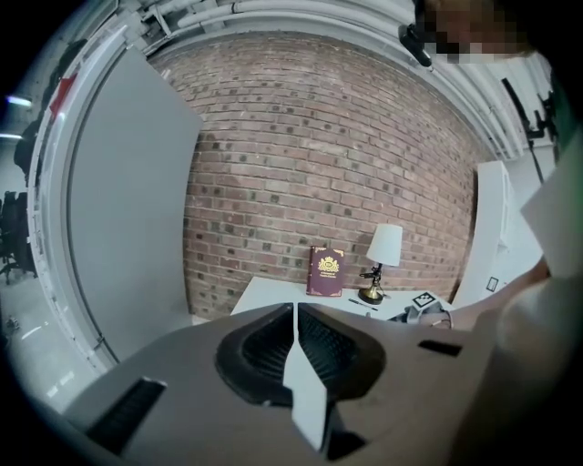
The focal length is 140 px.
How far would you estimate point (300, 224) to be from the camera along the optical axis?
25.69 inches

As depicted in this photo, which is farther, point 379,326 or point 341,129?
point 341,129

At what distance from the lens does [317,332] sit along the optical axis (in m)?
0.077

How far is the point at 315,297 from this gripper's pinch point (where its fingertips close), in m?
0.535

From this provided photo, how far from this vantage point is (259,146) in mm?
587

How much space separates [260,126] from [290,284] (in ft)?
2.647

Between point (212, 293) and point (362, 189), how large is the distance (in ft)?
3.268

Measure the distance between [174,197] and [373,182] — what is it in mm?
941

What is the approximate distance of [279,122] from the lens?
0.570 meters

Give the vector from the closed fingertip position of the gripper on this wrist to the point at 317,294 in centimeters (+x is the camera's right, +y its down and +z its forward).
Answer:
(9.8, 21.4, 45.4)

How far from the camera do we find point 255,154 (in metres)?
0.593

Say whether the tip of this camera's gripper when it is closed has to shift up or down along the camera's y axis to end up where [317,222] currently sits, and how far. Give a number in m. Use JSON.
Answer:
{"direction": "up", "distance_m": 0.106}

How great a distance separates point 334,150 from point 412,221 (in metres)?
0.615

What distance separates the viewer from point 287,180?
619 mm

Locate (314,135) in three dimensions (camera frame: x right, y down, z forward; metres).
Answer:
(0.106, -0.485, 0.586)

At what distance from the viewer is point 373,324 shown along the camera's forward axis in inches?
2.35

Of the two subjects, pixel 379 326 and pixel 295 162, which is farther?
pixel 295 162

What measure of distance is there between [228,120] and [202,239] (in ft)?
2.114

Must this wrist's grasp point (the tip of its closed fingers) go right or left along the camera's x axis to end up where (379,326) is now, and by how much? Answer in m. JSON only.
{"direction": "right", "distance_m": 0.037}

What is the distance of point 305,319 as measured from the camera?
0.304 ft

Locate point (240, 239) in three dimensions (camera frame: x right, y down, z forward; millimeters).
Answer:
(-258, 32, 652)

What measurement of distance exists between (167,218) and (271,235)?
470mm

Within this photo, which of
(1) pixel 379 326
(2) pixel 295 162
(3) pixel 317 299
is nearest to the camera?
(1) pixel 379 326

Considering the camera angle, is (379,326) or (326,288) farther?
(326,288)

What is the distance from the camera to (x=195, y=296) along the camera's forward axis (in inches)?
27.20

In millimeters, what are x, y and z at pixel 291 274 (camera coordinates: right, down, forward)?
(-11, 212, 688)

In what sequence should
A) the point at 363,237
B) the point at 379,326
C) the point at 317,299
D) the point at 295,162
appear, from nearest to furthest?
1. the point at 379,326
2. the point at 317,299
3. the point at 295,162
4. the point at 363,237
